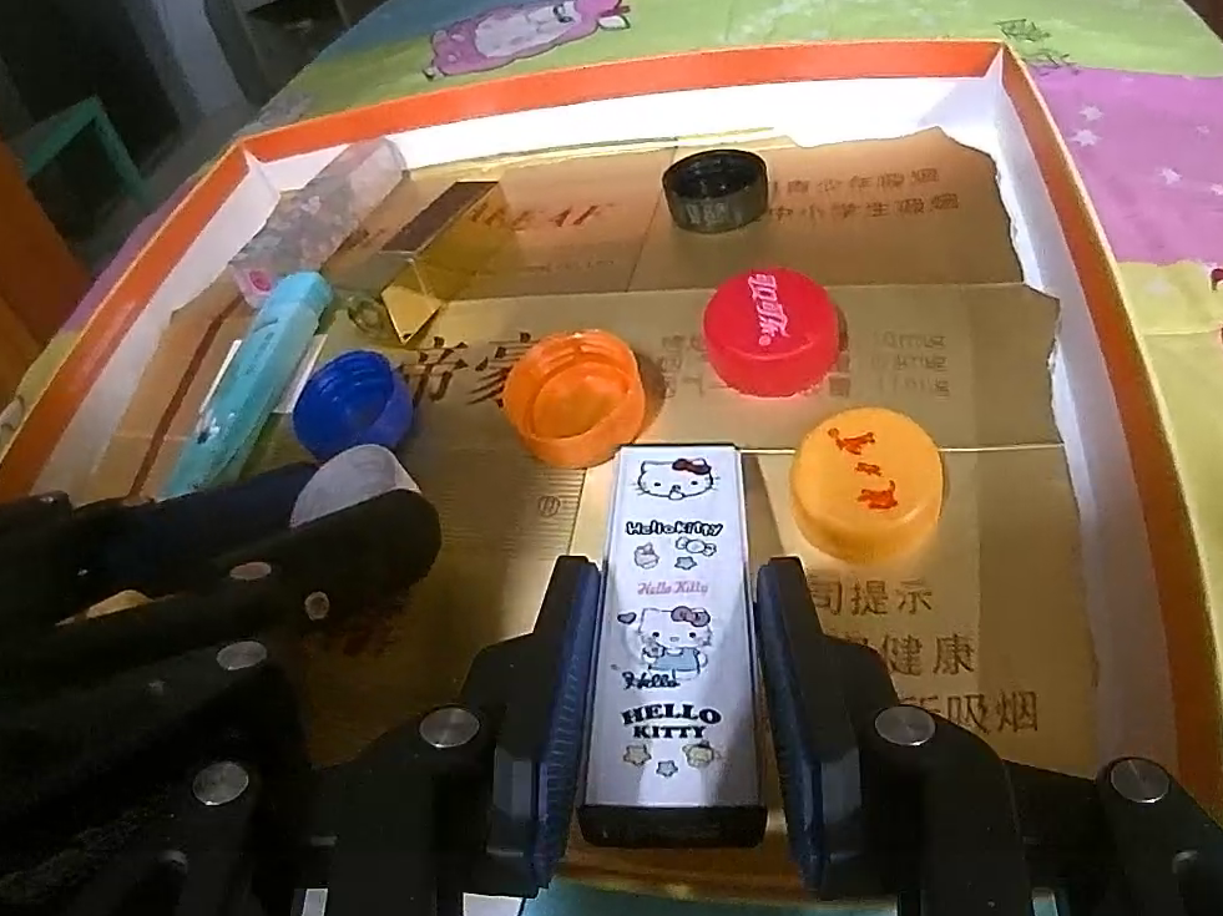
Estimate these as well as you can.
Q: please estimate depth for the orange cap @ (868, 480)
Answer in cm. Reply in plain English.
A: From the viewpoint of this photo, the orange cap @ (868, 480) is 13.9 cm away.
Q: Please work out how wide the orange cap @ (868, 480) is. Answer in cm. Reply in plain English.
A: From the image, the width of the orange cap @ (868, 480) is estimated at 2.9 cm.
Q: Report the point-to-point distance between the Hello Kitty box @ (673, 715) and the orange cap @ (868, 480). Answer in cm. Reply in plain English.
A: As the crow flies, the Hello Kitty box @ (673, 715) to the orange cap @ (868, 480) is 5.8 cm.
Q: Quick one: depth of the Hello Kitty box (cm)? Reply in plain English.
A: Measured from the camera, the Hello Kitty box is 10.4 cm away.
